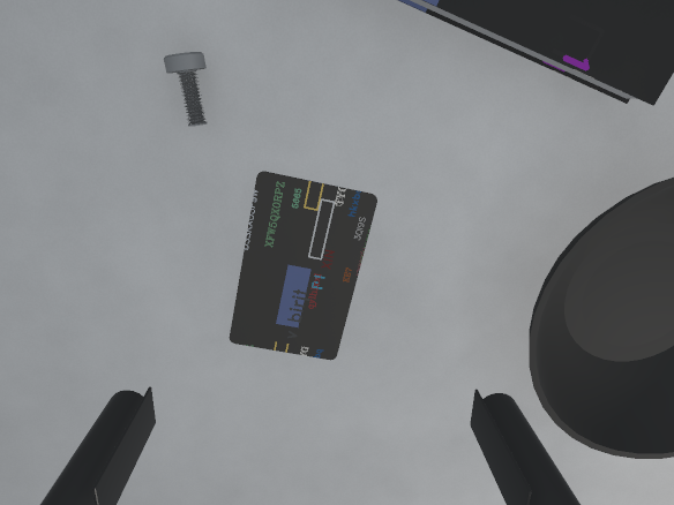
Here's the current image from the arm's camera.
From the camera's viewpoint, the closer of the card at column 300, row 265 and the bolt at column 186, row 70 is the bolt.
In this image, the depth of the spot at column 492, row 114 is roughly 8.3 in.
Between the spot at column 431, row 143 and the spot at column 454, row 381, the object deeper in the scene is the spot at column 454, row 381.
